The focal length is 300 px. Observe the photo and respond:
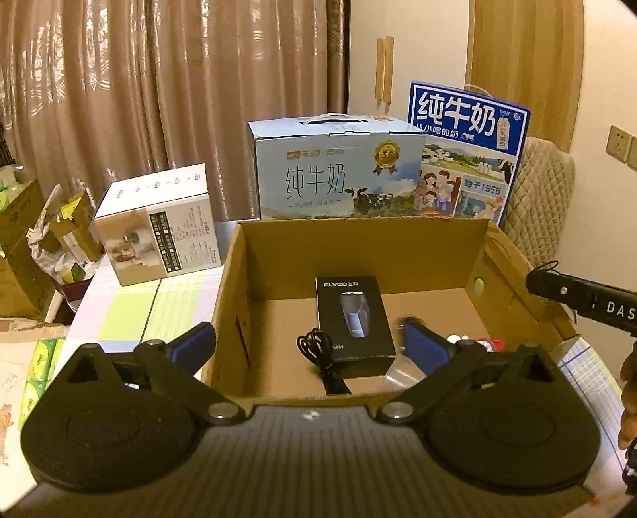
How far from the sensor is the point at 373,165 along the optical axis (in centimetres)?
43.4

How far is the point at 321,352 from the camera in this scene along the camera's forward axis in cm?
28.3

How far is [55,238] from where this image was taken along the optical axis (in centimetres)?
72.2

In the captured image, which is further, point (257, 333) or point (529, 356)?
point (257, 333)

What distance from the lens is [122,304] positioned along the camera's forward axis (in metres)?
0.386

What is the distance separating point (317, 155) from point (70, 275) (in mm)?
852

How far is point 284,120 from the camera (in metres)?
0.444

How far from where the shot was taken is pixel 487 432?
45 mm

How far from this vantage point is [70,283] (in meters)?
0.720

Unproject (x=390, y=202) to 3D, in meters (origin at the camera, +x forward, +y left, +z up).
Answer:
(0.486, -0.135, 0.085)

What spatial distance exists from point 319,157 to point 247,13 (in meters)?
1.040

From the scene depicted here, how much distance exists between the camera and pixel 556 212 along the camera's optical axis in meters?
0.664

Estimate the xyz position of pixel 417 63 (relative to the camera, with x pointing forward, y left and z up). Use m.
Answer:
(0.622, -0.275, 0.491)

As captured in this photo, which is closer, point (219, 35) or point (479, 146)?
point (479, 146)

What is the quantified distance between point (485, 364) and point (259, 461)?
0.229 feet

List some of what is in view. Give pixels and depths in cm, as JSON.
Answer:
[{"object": "cardboard box", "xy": [398, 239], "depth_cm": 35.7}]

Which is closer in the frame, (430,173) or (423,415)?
(423,415)

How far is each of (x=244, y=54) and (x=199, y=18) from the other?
268mm
